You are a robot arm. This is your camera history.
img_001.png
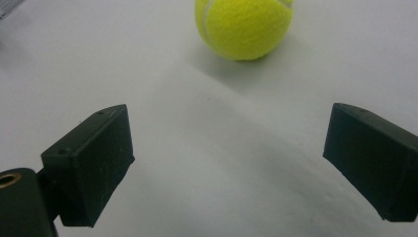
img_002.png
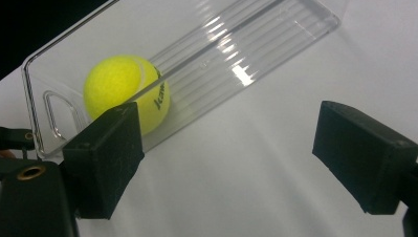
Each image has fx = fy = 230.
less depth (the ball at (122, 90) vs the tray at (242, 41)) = The ball
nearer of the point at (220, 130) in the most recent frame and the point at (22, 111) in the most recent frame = The point at (220, 130) in the most recent frame
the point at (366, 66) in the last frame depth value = 186 millimetres
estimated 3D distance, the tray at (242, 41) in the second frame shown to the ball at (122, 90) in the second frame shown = 128 millimetres
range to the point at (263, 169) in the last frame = 179 millimetres
